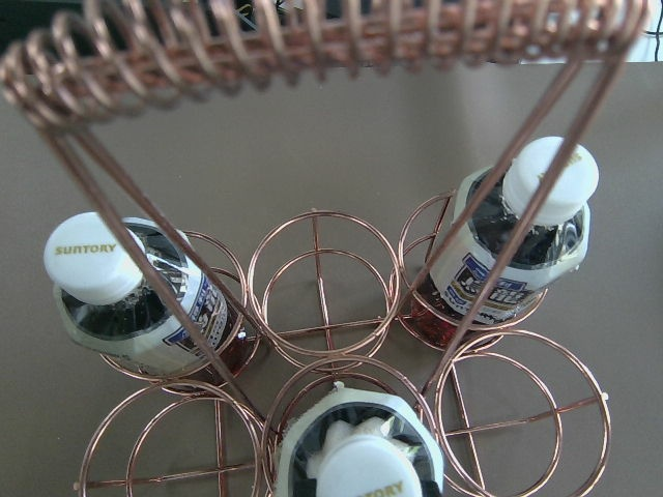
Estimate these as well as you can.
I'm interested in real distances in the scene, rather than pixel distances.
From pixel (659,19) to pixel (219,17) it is 80.8 centimeters.
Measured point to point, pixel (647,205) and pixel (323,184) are 28.3 centimeters apart.
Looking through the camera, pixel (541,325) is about 37.6 centimeters away.
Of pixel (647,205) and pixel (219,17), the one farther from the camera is pixel (647,205).
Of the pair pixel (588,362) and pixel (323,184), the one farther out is pixel (323,184).
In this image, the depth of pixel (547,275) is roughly 20.8 centimeters.
